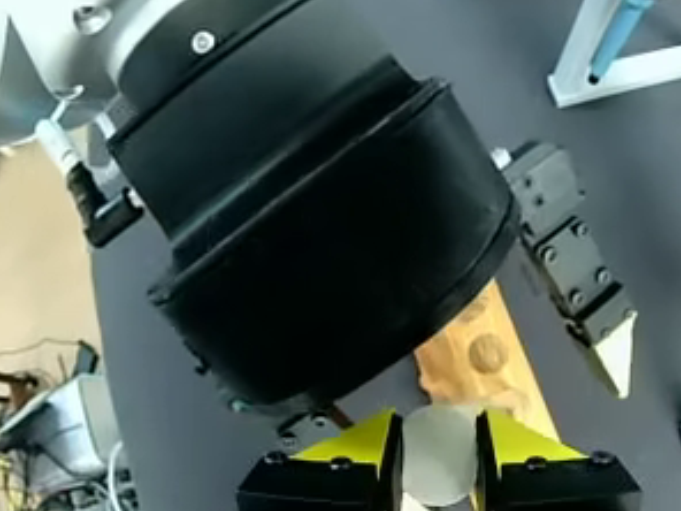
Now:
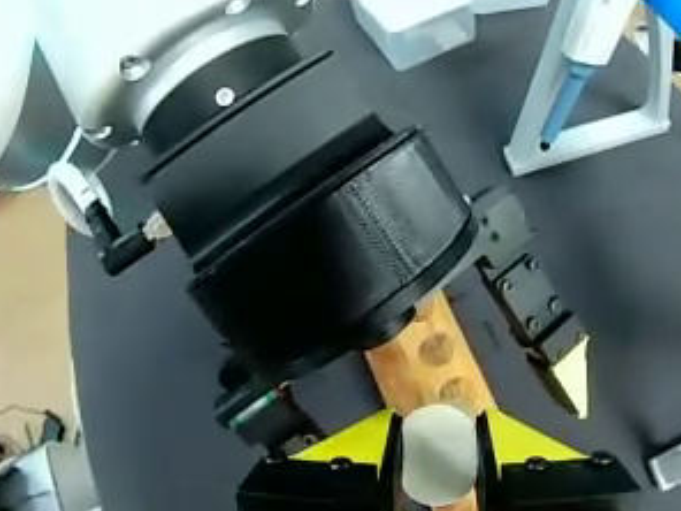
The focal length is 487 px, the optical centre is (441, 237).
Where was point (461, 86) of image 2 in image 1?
[502, 8]
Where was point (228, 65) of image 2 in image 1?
[209, 2]
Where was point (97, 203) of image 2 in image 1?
[79, 167]
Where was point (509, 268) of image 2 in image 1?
[553, 233]
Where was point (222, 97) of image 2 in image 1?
[199, 43]
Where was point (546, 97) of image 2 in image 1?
[596, 25]
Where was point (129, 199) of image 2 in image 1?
hidden
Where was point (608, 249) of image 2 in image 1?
[656, 193]
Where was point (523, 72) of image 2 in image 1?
out of view
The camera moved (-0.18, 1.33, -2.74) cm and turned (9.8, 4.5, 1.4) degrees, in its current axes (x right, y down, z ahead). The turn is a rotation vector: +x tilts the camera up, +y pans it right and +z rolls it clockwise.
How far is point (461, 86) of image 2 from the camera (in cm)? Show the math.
Match in image 1: (502, 8)
Lens distortion: too large to triangulate
Depth ~ 47.8 cm
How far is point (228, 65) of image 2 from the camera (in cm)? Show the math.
Match in image 1: (209, 2)
Lens distortion: too large to triangulate
Depth ~ 12.5 cm
